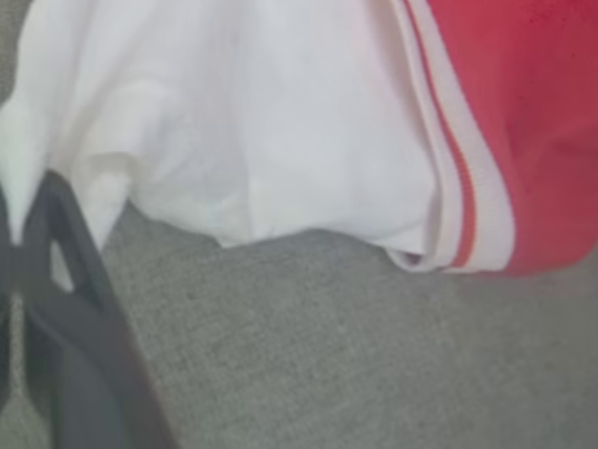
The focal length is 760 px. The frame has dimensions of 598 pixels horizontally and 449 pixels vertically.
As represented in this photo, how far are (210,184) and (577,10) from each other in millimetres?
103

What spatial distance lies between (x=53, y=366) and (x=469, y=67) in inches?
5.39

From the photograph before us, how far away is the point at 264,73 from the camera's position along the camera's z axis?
0.162 m

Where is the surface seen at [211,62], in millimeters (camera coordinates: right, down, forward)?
(-16, -32, 151)

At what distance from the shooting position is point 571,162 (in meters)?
0.198

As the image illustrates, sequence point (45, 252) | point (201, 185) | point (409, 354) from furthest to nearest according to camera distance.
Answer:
point (409, 354) → point (201, 185) → point (45, 252)

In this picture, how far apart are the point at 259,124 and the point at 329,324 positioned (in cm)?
5.1

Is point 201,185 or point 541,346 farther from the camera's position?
point 541,346

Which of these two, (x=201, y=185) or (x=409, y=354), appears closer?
(x=201, y=185)

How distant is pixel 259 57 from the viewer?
6.38 inches

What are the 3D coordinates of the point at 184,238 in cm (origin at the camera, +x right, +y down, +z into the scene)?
(-2.4, 0.3, 16.8)

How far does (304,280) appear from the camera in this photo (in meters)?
0.182

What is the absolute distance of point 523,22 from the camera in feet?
0.637

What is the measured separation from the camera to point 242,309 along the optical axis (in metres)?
0.174

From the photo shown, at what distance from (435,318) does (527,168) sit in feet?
0.132

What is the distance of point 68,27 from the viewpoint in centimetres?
12.6

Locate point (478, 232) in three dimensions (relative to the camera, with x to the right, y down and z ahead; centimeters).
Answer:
(3.7, 0.1, 18.6)

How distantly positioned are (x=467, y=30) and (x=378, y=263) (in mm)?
57

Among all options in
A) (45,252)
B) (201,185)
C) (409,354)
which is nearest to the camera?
(45,252)

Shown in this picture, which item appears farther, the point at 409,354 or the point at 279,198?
the point at 409,354

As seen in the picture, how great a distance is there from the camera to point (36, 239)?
3.38 inches

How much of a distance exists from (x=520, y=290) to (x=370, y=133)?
64mm

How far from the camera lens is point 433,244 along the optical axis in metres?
0.185
